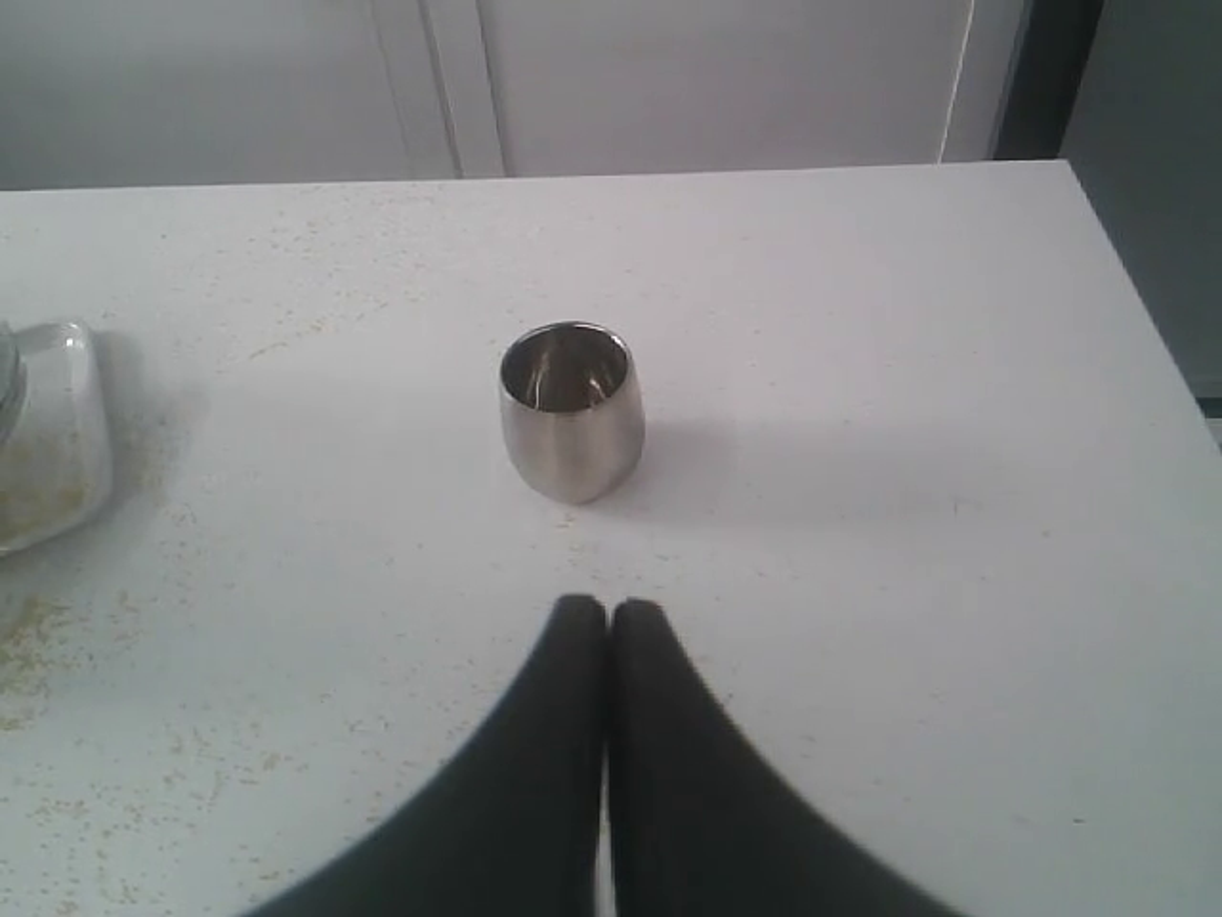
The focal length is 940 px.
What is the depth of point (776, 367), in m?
0.56
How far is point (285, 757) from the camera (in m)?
0.42
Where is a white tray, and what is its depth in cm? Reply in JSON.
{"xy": [58, 449], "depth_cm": 56.0}
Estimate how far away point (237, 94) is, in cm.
112.8
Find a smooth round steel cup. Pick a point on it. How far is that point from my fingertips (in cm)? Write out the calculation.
Where the fingertips would meet: at (604, 670), depth ≈ 12.0 cm
Smooth round steel cup: at (569, 390), depth ≈ 50.4 cm
Ahead = object depth − fingertip depth = 50.4 − 12.0 = 38.4 cm
Right of the fingertips ≈ -2.0 cm
Down from the fingertips ≈ -4.8 cm
Total distance = √(ahead² + right² + down²) = √(38.4² + (-2.0)² + (-4.8)²) = 38.8 cm
